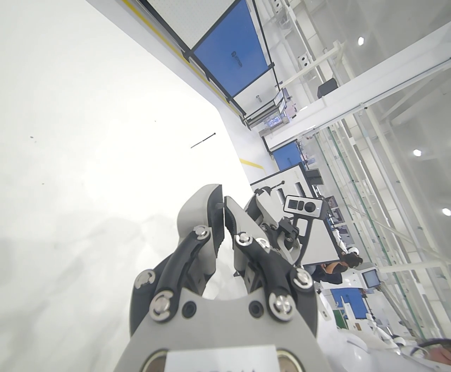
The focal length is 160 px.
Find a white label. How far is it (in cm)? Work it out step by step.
Position in the image: (246, 358)
Opposite edges: (166, 358), (277, 358)
Apparent size = 277 − 166 = 111 px
Actual size ≈ 3.3 cm
Distance from the camera = focal length × actual size / apparent size = 160 × 3.3 / 111 = 4.8 cm
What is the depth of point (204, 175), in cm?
40.1
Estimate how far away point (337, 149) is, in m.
3.700
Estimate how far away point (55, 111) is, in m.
0.175
